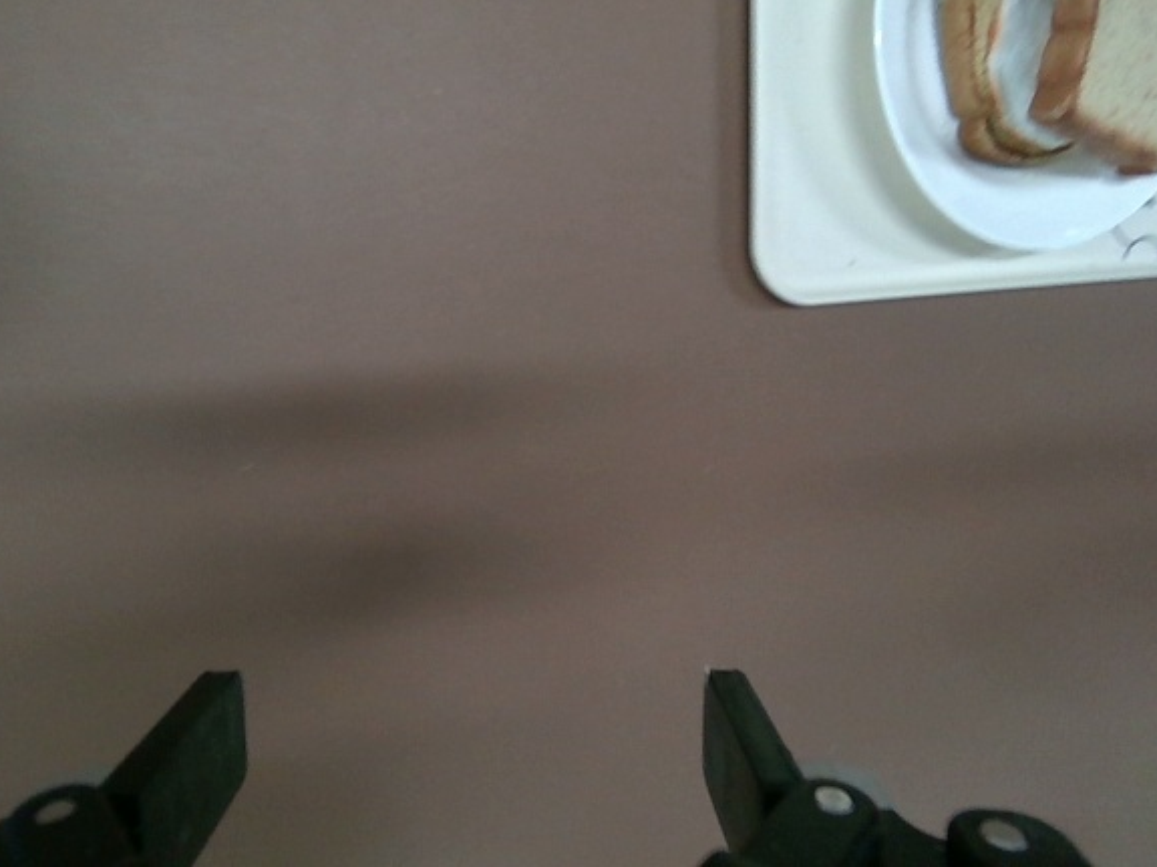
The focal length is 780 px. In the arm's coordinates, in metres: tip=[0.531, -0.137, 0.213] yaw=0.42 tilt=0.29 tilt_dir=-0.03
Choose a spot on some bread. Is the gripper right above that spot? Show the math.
Bread: at (1097, 97)
Spot straight below the gripper: (384, 433)
Gap right in the image ≈ 0.354 m
Gap up in the image ≈ 0.153 m
Image right, in the arm's axes = (cos(yaw), sin(yaw)) = (cos(0.42), sin(0.42)) = (0.913, 0.408)
Image up, in the arm's axes = (-sin(yaw), cos(yaw)) = (-0.408, 0.913)
Move = gap right × image right + gap up × image up = 0.354 × (0.913, 0.408) + 0.153 × (-0.408, 0.913) = (0.261, 0.284) m
Target = tip + move = (0.531, -0.137) + (0.261, 0.284) = (0.792, 0.147) m
Length of the move = √(0.261² + 0.284²) = 0.386 m
Lined up (within 0.02 m)? 0.386 ≥ 0.02, so no
